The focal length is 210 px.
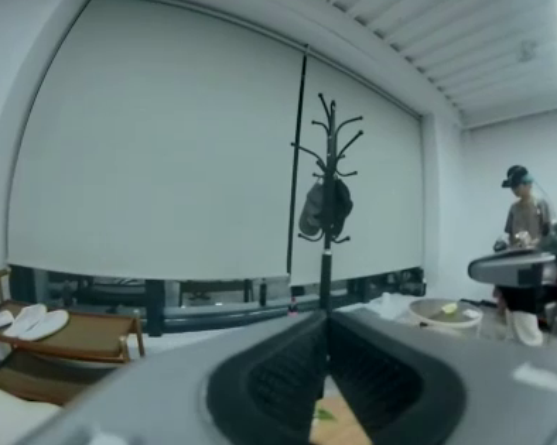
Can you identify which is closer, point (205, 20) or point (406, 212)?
point (205, 20)

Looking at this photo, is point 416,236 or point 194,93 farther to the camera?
point 416,236

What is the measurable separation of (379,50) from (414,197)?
1632 millimetres

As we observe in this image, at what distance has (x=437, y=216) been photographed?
202.8 centimetres

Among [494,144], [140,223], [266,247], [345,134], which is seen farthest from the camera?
[494,144]

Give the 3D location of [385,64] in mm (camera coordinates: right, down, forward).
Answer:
(968, -1529, 1552)

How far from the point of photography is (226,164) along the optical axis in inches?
51.45

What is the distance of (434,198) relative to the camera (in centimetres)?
206.1

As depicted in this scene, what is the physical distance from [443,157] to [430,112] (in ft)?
2.06

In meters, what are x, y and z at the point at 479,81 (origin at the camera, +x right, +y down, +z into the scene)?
(2.335, -1.694, 1.504)

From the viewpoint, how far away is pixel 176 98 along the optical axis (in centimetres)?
116.0

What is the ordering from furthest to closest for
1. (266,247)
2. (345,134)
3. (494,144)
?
(494,144)
(345,134)
(266,247)

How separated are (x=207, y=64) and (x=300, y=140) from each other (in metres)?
0.85

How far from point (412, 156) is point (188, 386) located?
270.0 cm

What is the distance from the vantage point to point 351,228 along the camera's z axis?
1.69 m

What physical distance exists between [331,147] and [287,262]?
834 millimetres

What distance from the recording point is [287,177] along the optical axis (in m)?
1.47

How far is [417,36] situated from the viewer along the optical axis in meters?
1.29

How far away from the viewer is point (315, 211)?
1.02 m

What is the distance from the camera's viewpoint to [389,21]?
4.135 ft

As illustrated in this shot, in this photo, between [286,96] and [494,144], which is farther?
[494,144]

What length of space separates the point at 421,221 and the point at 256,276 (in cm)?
199.6

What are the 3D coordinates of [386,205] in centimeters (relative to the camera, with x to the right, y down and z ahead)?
(103.9, -15.6, 188.0)
